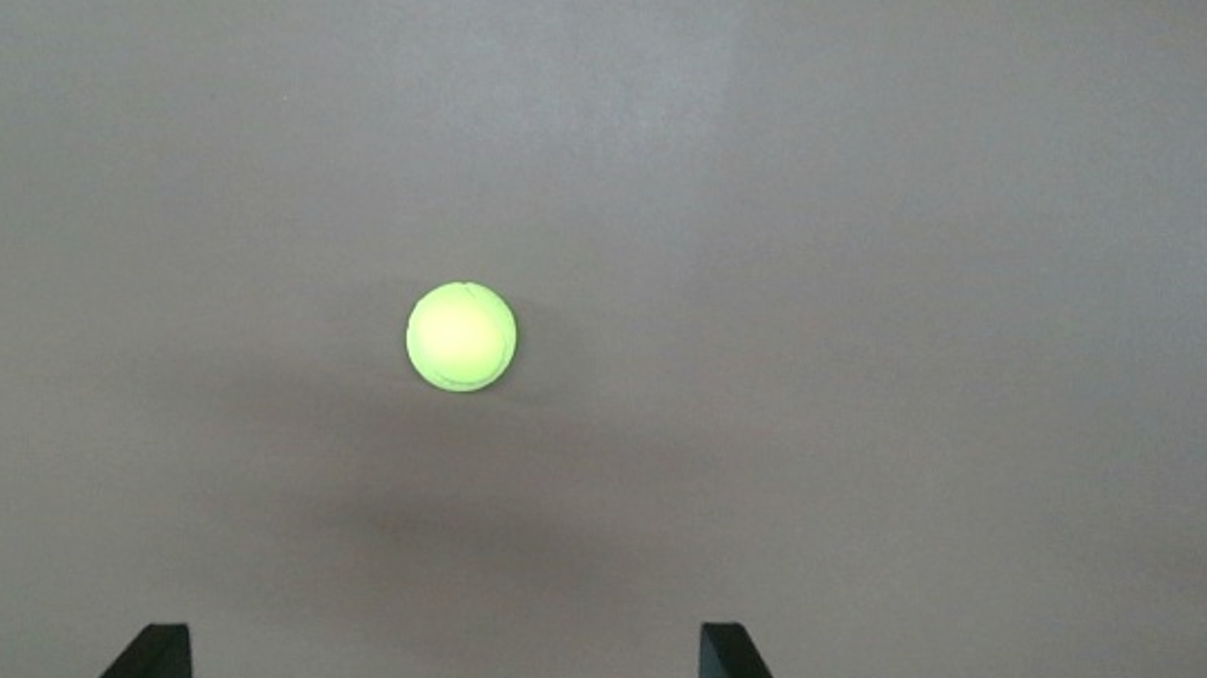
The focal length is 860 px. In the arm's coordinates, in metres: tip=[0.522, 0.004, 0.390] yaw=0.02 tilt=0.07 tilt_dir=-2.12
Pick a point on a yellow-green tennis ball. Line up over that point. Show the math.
Yellow-green tennis ball: pixel (463, 323)
Going straight down, the gripper lands at: (509, 328)
Offset right in the picture: about -0.027 m
Offset up in the picture: about 0.006 m
Picture right, in the arm's axes = (cos(yaw), sin(yaw)) = (cos(0.02), sin(0.02)) = (1.000, 0.020)
Picture up, in the arm's axes = (-sin(yaw), cos(yaw)) = (-0.020, 1.000)
Move = offset right * picture right + offset up * picture up = -0.027 * (1.000, 0.020) + 0.006 * (-0.020, 1.000) = (-0.027, 0.005) m
Goal = tip + move = (0.522, 0.004) + (-0.027, 0.005) = (0.495, 0.009) m
Length of the move = sqrt((-0.027)^2 + 0.005^2) = 0.027 m
Lined up already (within 0.02 m)? 0.027 >= 0.02, so no
